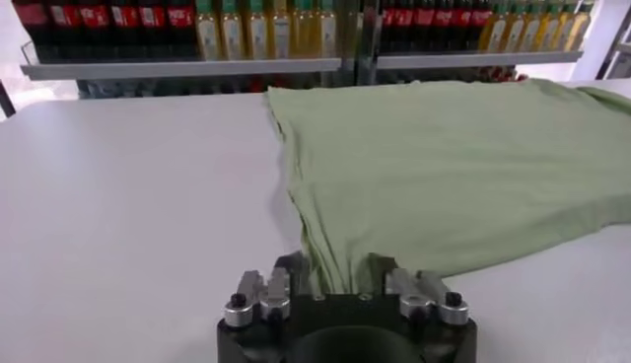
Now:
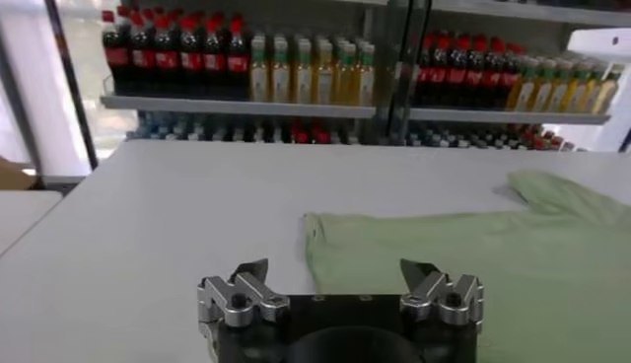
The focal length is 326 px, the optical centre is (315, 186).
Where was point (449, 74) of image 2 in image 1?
[416, 15]
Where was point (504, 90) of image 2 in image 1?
[475, 30]
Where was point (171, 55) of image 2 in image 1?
[99, 11]
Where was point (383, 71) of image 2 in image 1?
[345, 17]
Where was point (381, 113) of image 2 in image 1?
[346, 65]
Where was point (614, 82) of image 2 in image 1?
[587, 14]
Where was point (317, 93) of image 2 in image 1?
[275, 46]
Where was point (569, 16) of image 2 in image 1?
out of view
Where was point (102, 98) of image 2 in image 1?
[23, 67]
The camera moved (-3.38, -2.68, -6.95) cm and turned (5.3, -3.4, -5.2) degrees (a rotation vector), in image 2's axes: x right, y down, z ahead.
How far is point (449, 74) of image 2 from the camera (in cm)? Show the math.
Match in image 1: (416, 15)
Lens distortion: small
Without the rotation = (416, 15) rotated by (-5.3, 3.4, 5.2) degrees = (446, 59)
Parallax in y = 59 - 74 = -15 px
Pixels from centre = 59 - 186 = -127 px
Depth = (focal length * move down - pixels from centre * move ahead) / parallax = (326 * (-2.68) - (-127) * (-6.95)) / (-15) = (-873.68 - 882.65) / (-15) = -1756.33 / (-15) = 117.1 cm
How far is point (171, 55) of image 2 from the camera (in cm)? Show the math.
Match in image 1: (99, 11)
Lens distortion: small
Without the rotation = (99, 11) rotated by (-5.3, 3.4, 5.2) degrees = (148, 37)
Parallax in x = 148 - 171 = -23 px
Pixels from centre = 148 - 315 = -167 px
Depth = (focal length * move right - pixels from centre * move ahead) / parallax = (326 * (-3.38) - (-167) * (-6.95)) / (-23) = (-1101.88 - 1160.65) / (-23) = -2262.53 / (-23) = 98.4 cm
